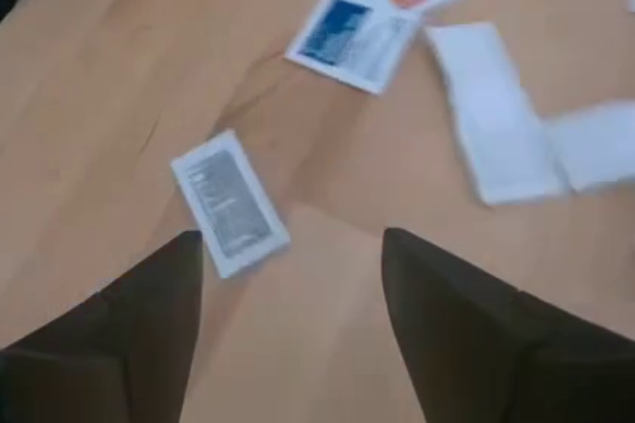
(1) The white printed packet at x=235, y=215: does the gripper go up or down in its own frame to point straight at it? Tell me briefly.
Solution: The gripper should go down.
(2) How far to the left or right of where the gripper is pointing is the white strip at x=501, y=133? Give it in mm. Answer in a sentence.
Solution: For the fingers to line up with the white strip at x=501, y=133, the hand should shift 97mm right.
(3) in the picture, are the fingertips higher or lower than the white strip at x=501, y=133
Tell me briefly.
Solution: The fingertips are lower in the picture.
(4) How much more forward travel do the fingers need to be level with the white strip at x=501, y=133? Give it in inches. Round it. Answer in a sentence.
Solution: The white strip at x=501, y=133 lies ahead of the gripper tips, along the gripper axis, by 4in.
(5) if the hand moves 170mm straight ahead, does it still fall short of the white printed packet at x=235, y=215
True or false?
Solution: false
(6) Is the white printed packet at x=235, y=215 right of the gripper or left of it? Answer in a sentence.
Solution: To line up with the white printed packet at x=235, y=215, the gripper must shift left.
